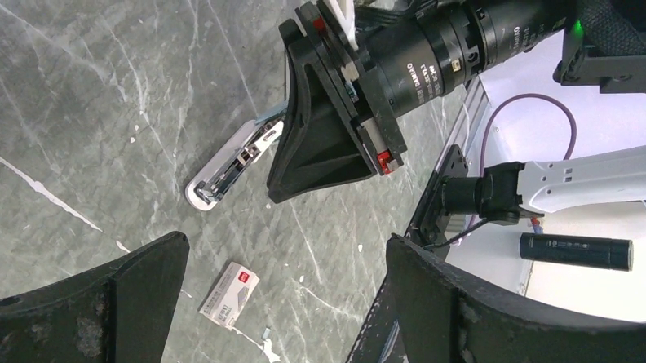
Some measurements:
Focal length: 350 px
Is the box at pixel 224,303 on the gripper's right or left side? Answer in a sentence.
Aligning the TCP with the box at pixel 224,303 requires a shift to the left.

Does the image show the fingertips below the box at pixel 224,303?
No.

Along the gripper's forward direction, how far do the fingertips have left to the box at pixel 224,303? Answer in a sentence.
The along-axis distance from the fingertips to the box at pixel 224,303 works out to 4.4 centimetres.

